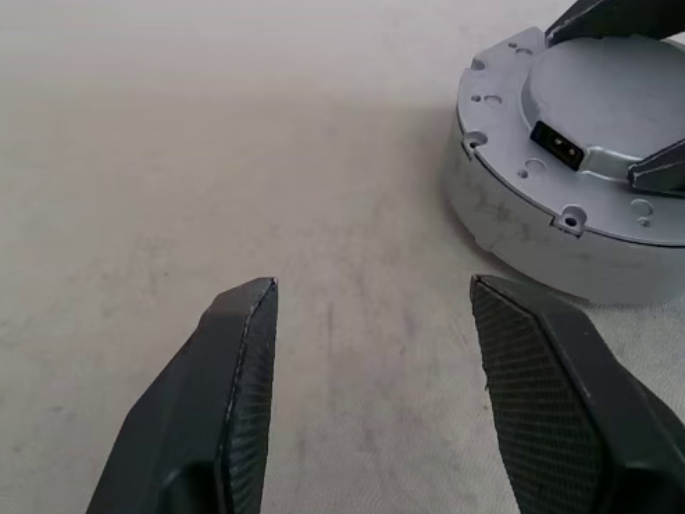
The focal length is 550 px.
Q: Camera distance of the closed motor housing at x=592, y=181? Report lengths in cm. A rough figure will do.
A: approx. 14 cm
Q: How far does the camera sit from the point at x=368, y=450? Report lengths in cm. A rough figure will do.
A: approx. 13 cm
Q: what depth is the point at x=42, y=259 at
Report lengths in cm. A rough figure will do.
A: approx. 15 cm
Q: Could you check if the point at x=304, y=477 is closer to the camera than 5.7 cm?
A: no
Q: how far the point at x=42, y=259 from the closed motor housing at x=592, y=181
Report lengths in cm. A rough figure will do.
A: approx. 15 cm
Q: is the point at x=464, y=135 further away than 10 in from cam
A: no
